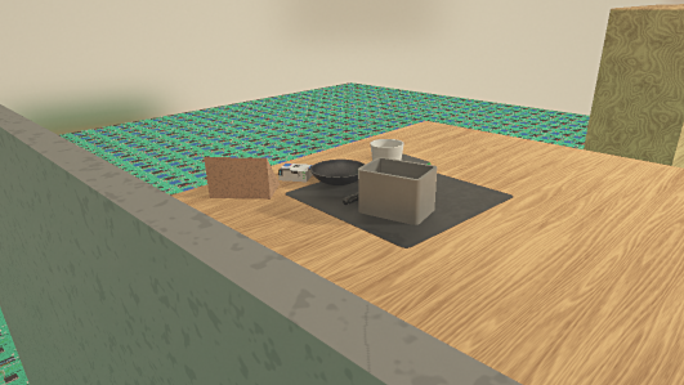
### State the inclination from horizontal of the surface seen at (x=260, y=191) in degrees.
90

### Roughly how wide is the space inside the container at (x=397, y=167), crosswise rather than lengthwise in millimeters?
78

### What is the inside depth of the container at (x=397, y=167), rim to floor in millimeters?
80

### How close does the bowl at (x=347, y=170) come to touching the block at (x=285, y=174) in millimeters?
10

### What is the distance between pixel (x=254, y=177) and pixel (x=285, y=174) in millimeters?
121

